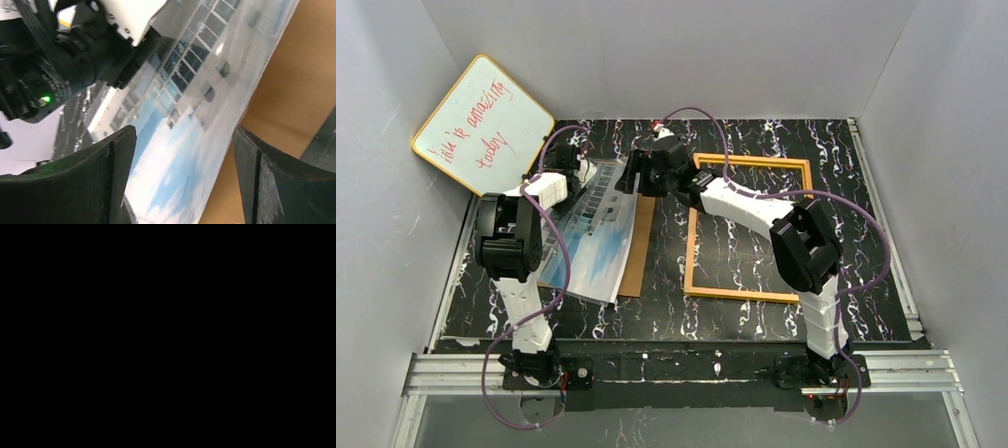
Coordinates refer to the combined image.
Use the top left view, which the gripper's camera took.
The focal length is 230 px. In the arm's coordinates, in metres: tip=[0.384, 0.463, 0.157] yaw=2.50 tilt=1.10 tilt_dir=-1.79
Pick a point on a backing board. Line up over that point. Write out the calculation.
Backing board: at (313, 69)
Where the gripper would land: (259, 126)
Offset right in the picture ≈ 0.057 m
Offset up in the picture ≈ 0.055 m
Picture right, in the arm's axes = (cos(yaw), sin(yaw)) = (cos(2.50), sin(2.50)) = (-0.801, 0.598)
Picture up, in the arm's axes = (-sin(yaw), cos(yaw)) = (-0.598, -0.801)
Move = offset right × picture right + offset up × picture up = 0.057 × (-0.801, 0.598) + 0.055 × (-0.598, -0.801) = (-0.079, -0.010) m
New position = tip + move = (0.384, 0.463) + (-0.079, -0.010) = (0.305, 0.453) m
Length of the move = √((-0.079)² + (-0.010)²) = 0.080 m
Lined up before moving (within 0.02 m)? 0.080 ≥ 0.02, so no
